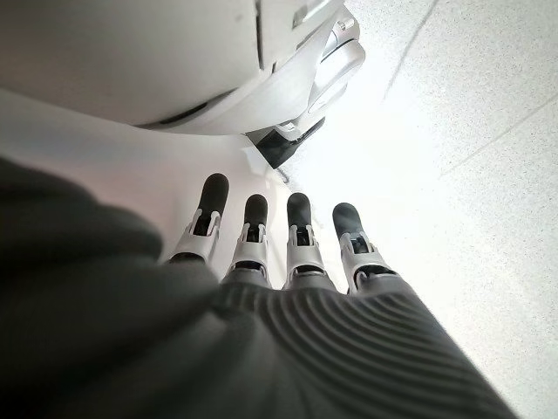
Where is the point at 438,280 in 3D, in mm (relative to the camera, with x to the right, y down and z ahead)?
(398, 153, 572)

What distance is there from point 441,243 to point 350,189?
221 millimetres

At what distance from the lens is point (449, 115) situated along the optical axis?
51.1 cm

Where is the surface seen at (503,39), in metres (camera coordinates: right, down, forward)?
(0.454, -0.315, 0.467)

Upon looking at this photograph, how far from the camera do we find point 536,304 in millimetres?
535

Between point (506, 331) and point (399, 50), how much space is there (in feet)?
2.088

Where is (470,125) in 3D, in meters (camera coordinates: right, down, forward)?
(0.416, -0.166, 0.506)

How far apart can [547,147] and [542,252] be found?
21.1cm

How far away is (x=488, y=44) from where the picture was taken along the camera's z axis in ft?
1.552

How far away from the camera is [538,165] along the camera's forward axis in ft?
1.616

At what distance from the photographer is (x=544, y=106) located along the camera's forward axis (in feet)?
1.550

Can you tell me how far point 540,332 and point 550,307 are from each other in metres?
0.059

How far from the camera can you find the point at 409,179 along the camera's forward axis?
0.547 m

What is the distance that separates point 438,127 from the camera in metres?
0.518

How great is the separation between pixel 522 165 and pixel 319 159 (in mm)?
386

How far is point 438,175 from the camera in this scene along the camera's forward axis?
53.4 centimetres

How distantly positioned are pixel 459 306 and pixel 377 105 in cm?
47.4

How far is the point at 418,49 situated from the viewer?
1.640 ft
